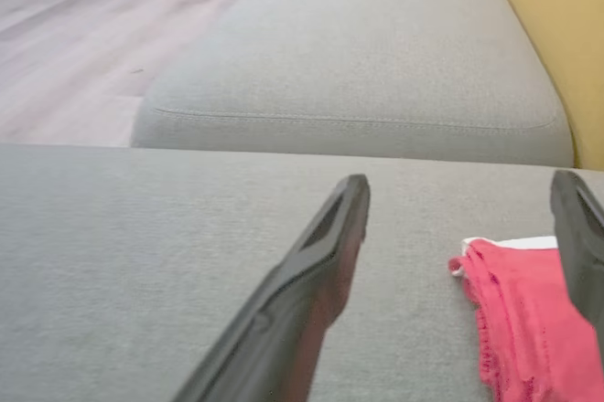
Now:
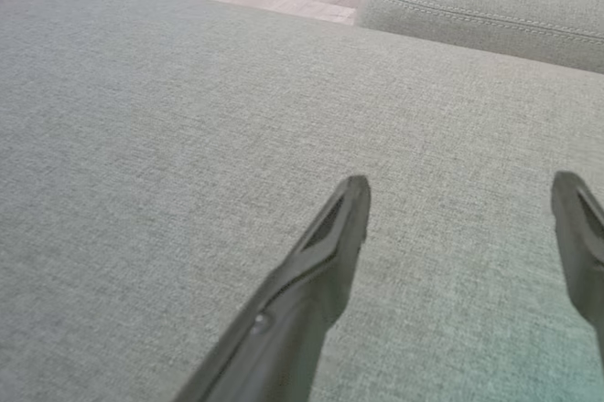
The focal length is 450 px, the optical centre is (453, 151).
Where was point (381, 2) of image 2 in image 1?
[149, 114]
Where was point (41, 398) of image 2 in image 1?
out of view
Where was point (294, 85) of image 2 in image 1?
[35, 219]
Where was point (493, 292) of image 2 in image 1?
[158, 335]
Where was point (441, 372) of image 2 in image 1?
[112, 388]
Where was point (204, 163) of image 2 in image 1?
out of view
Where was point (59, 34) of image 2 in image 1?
out of view
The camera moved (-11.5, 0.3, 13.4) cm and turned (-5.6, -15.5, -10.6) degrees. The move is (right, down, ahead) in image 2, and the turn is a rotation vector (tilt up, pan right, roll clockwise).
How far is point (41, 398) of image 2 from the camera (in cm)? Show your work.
In image 1: out of view, so can't triangulate
Depth ~ 11.4 cm
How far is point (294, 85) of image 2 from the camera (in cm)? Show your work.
In image 1: (35, 219)
Lens distortion: too large to triangulate
Depth ~ 23.2 cm
